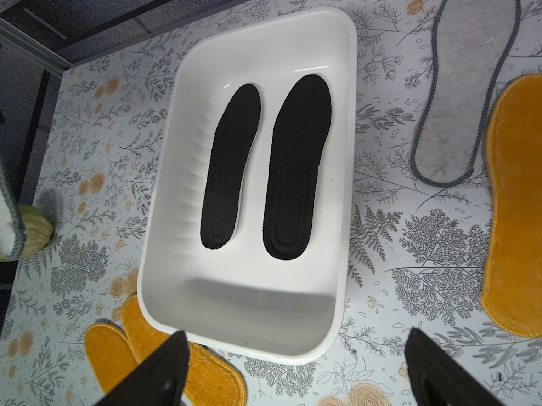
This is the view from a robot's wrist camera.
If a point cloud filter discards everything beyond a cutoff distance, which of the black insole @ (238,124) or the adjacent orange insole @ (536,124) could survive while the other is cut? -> the adjacent orange insole
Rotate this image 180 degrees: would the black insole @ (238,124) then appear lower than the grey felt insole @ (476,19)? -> no
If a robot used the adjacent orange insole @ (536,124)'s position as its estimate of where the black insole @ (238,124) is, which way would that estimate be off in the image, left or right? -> right
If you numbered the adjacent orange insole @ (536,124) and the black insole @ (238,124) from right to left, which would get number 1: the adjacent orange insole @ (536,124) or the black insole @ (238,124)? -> the adjacent orange insole
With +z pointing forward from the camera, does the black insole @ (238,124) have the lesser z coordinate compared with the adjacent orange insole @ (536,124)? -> no
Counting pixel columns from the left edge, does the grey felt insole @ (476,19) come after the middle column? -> yes
